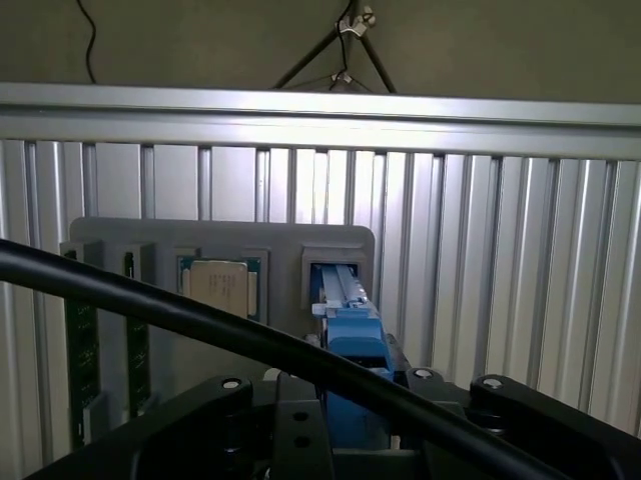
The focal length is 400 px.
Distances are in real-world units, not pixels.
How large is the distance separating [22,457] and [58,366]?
0.253 feet

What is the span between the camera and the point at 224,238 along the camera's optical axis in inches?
10.37

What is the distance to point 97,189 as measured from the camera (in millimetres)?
268

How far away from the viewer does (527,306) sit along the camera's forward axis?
28.2cm

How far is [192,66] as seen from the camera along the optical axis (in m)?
1.066

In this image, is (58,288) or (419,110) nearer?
(58,288)

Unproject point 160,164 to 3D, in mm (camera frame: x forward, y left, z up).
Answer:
(267, 109, 54)

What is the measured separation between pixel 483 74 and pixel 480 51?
0.065 metres

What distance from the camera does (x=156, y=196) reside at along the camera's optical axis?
26.9 centimetres

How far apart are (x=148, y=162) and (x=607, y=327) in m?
0.348

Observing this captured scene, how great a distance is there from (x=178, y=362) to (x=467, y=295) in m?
0.209

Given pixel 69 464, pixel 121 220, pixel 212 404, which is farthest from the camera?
pixel 121 220

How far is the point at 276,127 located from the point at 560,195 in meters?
0.204

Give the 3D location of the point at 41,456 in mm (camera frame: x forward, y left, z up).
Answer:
(290, 207, -158)

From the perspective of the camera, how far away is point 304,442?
0.251 ft

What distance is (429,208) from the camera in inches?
10.79

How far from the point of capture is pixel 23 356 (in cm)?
28.1

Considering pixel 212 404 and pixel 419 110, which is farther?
pixel 419 110

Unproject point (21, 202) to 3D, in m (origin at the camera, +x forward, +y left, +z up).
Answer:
(0.269, 0.206, 0.029)

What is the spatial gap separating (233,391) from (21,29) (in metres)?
1.383

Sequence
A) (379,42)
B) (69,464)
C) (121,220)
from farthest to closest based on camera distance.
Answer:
(379,42)
(121,220)
(69,464)

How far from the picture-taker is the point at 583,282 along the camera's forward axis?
0.281 meters
